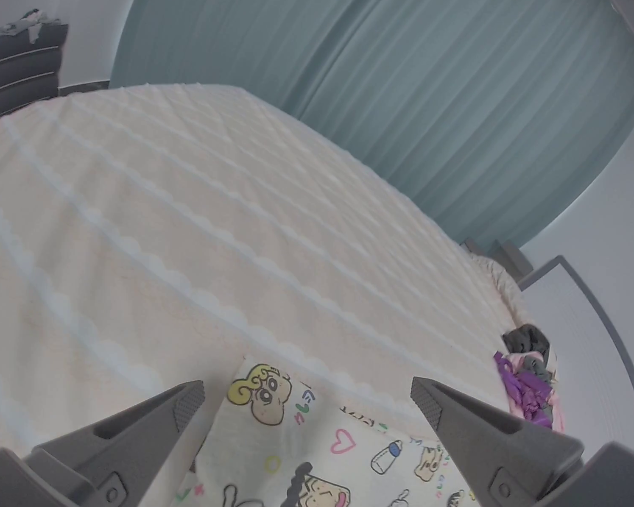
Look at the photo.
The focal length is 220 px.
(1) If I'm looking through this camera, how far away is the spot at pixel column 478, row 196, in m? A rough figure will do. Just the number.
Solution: 1.16
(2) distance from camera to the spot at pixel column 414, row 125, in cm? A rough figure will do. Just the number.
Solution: 104
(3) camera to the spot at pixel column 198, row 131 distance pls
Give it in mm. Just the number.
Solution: 363
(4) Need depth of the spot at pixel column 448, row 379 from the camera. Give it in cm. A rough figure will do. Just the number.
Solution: 27
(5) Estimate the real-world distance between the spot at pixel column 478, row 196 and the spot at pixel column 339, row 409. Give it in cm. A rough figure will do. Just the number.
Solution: 148
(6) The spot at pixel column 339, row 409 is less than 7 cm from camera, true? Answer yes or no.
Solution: No
